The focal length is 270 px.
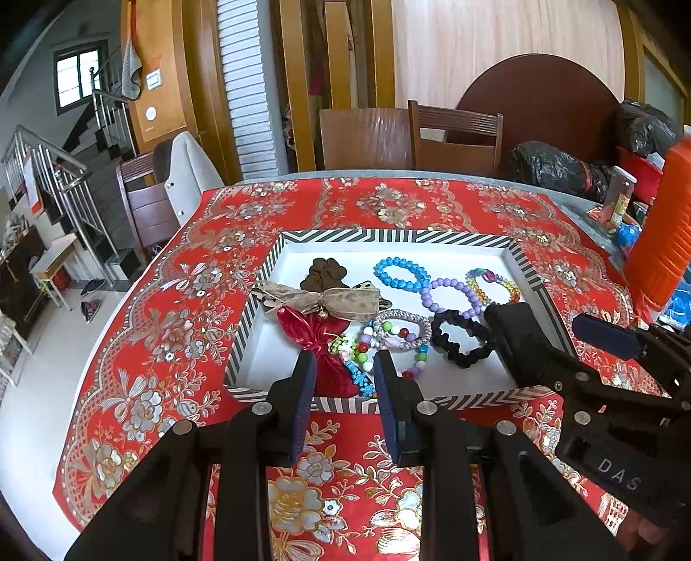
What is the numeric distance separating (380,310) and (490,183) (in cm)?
53.3

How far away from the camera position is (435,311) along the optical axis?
0.279 meters

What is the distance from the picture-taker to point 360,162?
0.975 metres

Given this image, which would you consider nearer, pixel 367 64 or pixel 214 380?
pixel 214 380

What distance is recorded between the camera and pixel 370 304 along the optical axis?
0.258m

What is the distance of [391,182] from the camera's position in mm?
545

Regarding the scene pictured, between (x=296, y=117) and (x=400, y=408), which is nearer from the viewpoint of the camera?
(x=400, y=408)

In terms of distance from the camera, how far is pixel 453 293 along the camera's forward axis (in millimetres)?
298

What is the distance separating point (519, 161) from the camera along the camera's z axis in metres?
0.697

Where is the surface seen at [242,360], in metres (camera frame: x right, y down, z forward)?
(-0.096, 0.065, 0.226)

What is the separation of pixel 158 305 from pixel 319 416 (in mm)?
283

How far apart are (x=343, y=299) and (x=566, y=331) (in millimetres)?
239

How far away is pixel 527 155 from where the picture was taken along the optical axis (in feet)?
2.149

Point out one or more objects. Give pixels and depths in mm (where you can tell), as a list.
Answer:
- orange container [665, 241]
- tan bow [345, 299]: 259 mm
- jar [620, 199]
- red pouch [328, 358]: 225 mm
- black scrunchie [440, 332]: 249 mm

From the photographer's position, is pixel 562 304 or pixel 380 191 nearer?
pixel 562 304

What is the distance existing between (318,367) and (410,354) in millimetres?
89

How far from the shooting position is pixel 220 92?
790 millimetres

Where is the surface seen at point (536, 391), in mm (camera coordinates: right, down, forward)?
(163, 87, 173)
